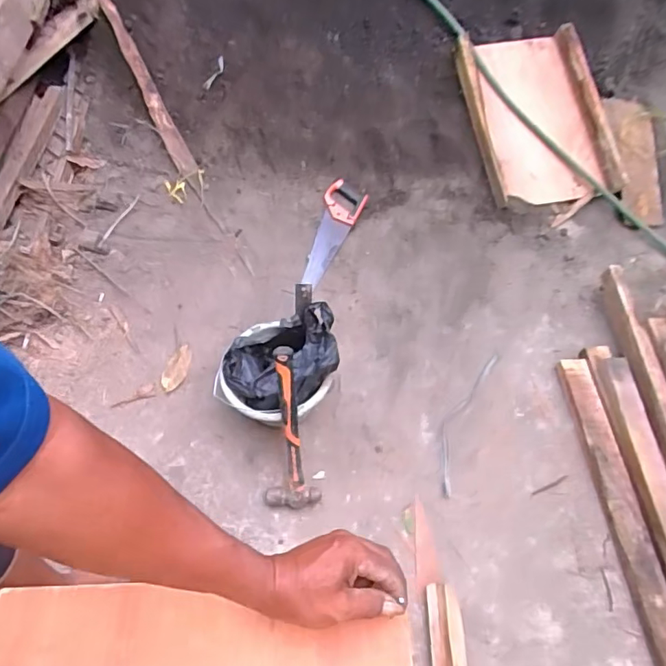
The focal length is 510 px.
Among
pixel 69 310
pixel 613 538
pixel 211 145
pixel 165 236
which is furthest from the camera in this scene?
pixel 211 145

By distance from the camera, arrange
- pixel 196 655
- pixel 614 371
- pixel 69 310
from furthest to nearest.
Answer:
pixel 69 310 > pixel 614 371 > pixel 196 655

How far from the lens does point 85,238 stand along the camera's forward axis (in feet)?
4.994

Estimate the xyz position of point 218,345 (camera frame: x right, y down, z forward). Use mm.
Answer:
(-302, 32, 1336)

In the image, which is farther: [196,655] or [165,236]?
[165,236]

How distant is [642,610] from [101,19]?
247.2 cm

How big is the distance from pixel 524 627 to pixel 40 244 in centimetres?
155.6

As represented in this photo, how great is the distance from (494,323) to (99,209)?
1235mm

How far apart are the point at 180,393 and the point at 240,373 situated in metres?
0.236

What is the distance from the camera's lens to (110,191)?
5.320ft

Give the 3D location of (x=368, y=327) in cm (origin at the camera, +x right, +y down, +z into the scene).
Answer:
(9.5, -1.4, 136.2)

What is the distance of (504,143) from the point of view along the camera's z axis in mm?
1563

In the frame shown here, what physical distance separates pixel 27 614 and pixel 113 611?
0.081 meters

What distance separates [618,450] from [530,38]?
1.317m

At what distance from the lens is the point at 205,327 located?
137.6 centimetres

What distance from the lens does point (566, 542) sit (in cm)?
108.8

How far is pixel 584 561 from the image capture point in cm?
106.6

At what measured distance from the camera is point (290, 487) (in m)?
1.102

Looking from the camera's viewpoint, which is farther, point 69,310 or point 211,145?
point 211,145

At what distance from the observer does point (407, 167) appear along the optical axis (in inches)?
62.33

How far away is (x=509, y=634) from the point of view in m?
1.012

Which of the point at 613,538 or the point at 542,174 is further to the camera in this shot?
the point at 542,174

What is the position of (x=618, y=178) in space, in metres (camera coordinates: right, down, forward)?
(0.858, -0.466, 1.520)
